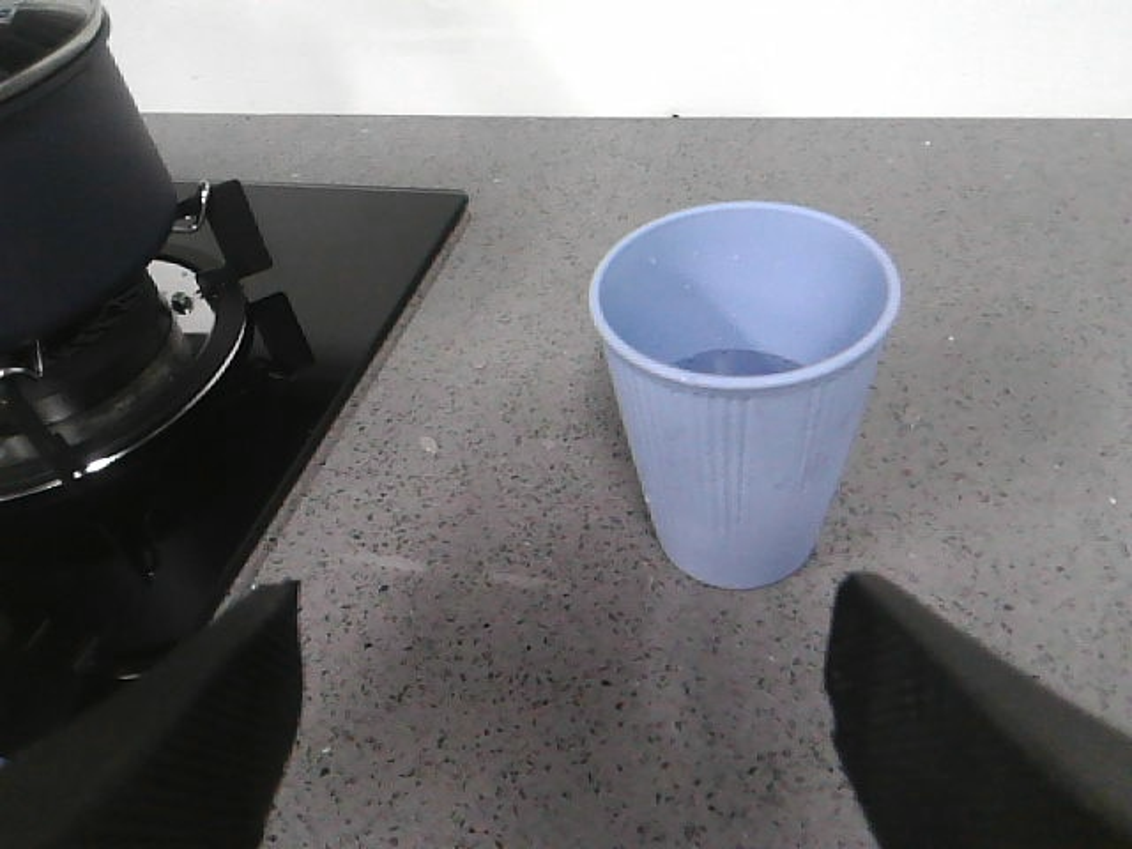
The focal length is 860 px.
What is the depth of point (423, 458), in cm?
35.2
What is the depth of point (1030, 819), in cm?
6.7
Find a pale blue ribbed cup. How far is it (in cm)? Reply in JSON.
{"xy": [747, 391], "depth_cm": 20.9}
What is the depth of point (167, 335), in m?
0.402
